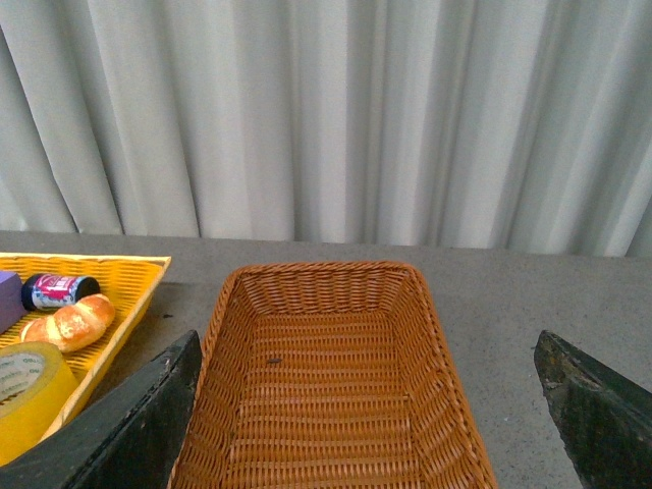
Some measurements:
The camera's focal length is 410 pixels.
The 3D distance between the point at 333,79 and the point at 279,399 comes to 437mm.
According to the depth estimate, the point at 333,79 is 583mm from the camera.
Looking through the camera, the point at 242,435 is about 370mm away.
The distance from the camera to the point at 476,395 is 421mm.
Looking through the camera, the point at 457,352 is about 475mm away.
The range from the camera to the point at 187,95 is 609mm.
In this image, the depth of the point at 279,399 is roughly 404mm.
